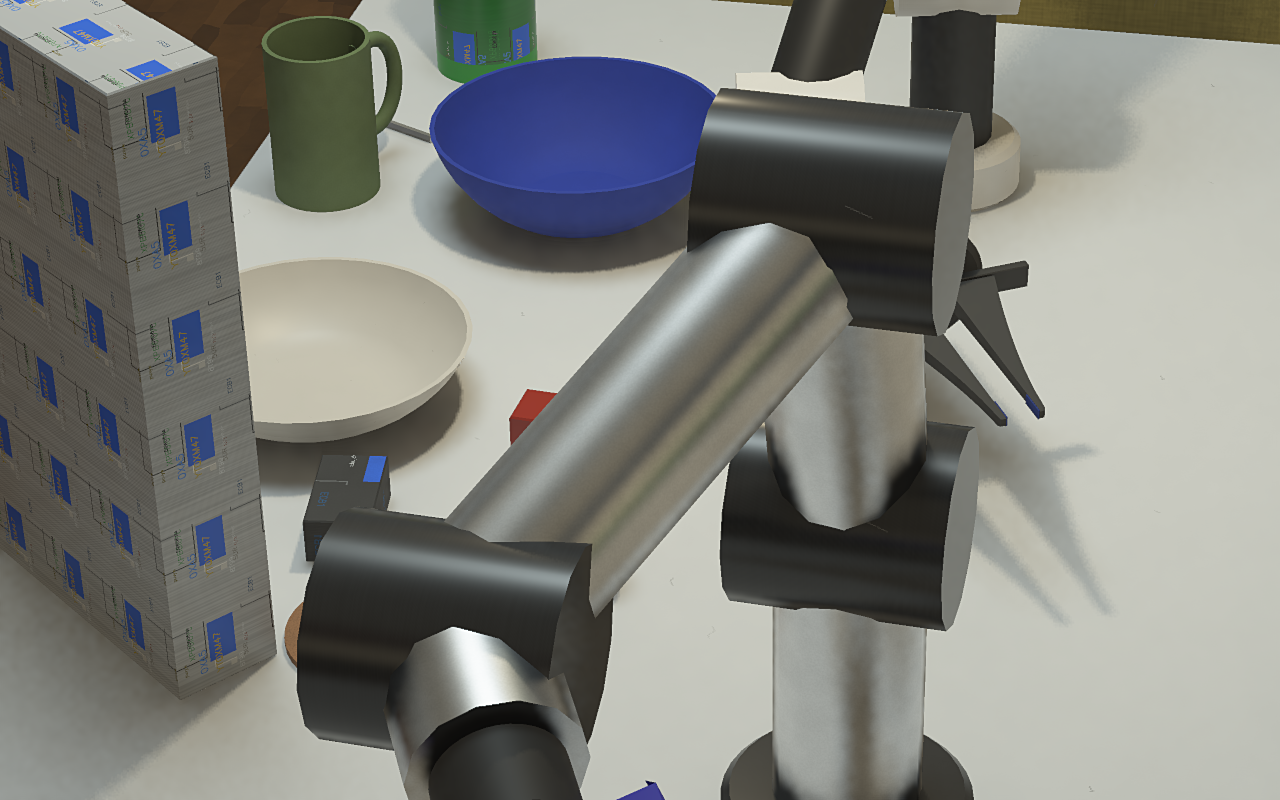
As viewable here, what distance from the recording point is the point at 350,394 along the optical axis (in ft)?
5.90

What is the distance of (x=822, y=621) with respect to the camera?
1.36 meters

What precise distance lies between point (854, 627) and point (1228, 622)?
320 millimetres

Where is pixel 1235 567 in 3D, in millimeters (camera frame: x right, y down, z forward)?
(305, 86, 1646)

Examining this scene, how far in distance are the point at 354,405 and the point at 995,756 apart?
45.5 centimetres

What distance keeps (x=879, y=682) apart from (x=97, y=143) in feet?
1.37

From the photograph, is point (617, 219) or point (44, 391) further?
point (617, 219)

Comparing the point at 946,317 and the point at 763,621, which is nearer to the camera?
the point at 946,317

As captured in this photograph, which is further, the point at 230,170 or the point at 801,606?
the point at 230,170

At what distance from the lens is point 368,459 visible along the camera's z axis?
1701 mm

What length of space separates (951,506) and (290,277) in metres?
0.64

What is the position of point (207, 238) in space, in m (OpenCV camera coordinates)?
(-0.197, -0.074, 1.462)

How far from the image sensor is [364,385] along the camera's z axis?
1.81 meters

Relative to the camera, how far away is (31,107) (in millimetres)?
1457

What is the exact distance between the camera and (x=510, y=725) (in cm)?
111.2

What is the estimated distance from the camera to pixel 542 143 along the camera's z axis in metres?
2.03

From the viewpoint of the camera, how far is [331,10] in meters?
4.00
